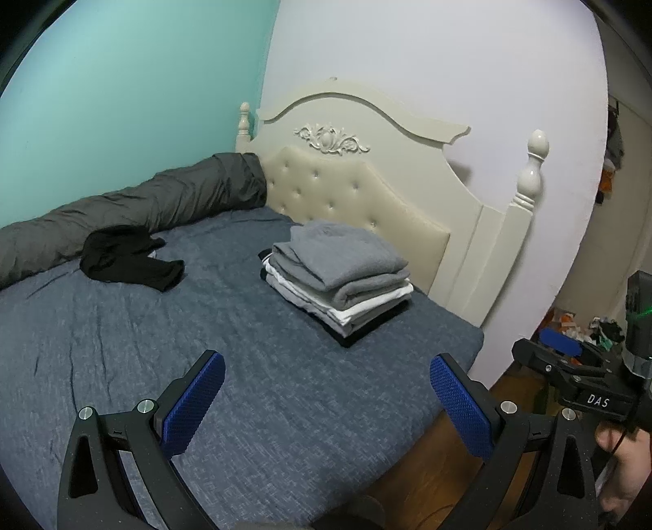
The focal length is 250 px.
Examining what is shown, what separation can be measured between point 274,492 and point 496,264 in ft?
2.214

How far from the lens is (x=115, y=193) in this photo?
2.659ft

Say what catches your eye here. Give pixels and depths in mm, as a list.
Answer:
- crumpled black garment [126, 263]: 648 mm
- headboard [366, 191]: 751 mm
- blue bed [122, 346]: 436 mm

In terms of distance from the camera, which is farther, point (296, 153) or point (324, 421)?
point (296, 153)

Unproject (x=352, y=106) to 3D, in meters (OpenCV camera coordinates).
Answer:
(0.084, -0.556, 0.671)

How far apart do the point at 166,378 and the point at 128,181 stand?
100.6 centimetres

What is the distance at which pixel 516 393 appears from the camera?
918mm

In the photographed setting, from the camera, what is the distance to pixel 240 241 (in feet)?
2.973

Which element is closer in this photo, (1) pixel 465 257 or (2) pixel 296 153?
(1) pixel 465 257

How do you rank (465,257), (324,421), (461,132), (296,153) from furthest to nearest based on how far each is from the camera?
(296,153), (465,257), (461,132), (324,421)

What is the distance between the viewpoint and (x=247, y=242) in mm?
904

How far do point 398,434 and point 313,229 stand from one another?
49.3cm

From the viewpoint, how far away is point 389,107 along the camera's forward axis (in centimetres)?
58.5

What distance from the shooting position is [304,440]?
36.1 cm

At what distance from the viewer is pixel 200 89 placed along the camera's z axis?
2.784ft

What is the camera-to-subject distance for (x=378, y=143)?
2.196 ft

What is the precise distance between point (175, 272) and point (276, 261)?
32.2cm

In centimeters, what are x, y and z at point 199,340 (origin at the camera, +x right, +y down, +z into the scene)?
(-28.7, 13.5, 51.8)
